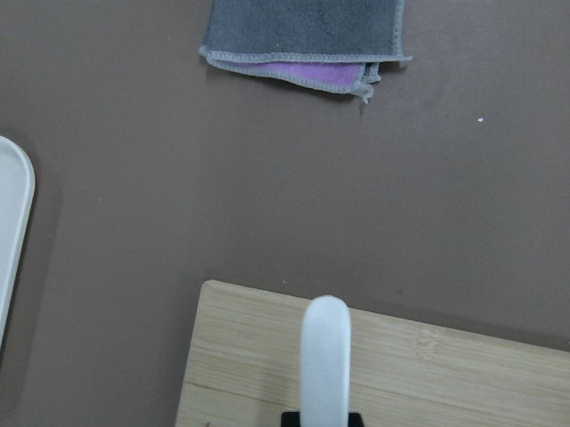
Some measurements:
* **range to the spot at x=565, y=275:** 253 mm
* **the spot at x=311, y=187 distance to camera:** 274 mm
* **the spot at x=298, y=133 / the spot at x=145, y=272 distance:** 141 mm
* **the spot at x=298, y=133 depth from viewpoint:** 277 mm
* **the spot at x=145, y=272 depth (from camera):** 282 mm
